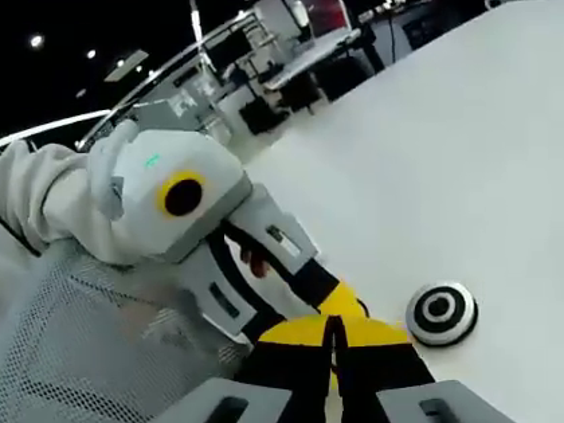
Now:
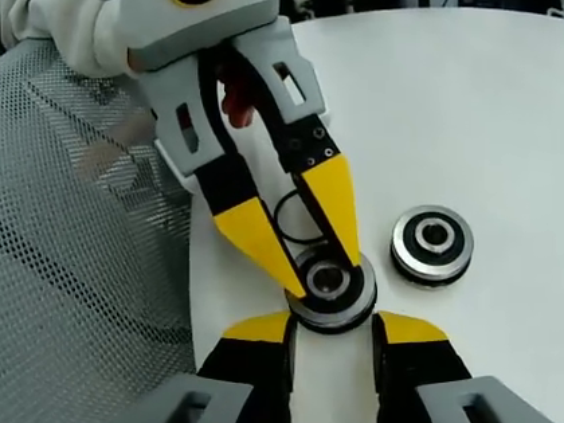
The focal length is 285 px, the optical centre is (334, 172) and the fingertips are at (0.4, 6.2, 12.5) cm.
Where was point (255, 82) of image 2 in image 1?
[258, 246]
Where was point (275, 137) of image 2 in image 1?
[290, 284]
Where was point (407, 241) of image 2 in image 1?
[419, 320]
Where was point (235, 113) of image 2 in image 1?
[255, 265]
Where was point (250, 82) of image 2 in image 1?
[254, 246]
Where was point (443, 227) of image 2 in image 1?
[445, 298]
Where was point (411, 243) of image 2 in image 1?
[423, 321]
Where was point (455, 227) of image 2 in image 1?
[455, 294]
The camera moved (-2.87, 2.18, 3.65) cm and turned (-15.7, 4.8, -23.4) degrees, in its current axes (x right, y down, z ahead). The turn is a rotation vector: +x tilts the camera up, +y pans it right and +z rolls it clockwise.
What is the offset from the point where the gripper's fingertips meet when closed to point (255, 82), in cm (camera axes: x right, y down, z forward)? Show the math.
Match in image 1: (258, 246)
Lens distortion: too large to triangulate
Depth by eye: about 13.2 cm
Right of the camera: about -3.9 cm
Down from the camera: about -4.4 cm
From the fingertips = (right, down, depth) - fingertips = (-3.9, -4.4, 13.2) - (0.4, 6.2, 12.5) = (-4.3, -10.6, 0.7) cm
Is that point where the fingertips would close? no
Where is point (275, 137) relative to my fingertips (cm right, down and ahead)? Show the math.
Match in image 1: (290, 284)
Lens distortion: too large to triangulate
Depth by eye: about 13.1 cm
Right of the camera = (x - centre x) * depth / focal length = (275 - 334) * 13.1 / 285 = -2.7 cm
Down from the camera = (y - centre y) * depth / focal length = (137 - 172) * 13.1 / 285 = -1.6 cm
From the fingertips = (right, down, depth) - fingertips = (-2.7, -1.6, 13.1) - (0.4, 6.2, 12.5) = (-3.1, -7.8, 0.6) cm
Is that point where the fingertips would close? no
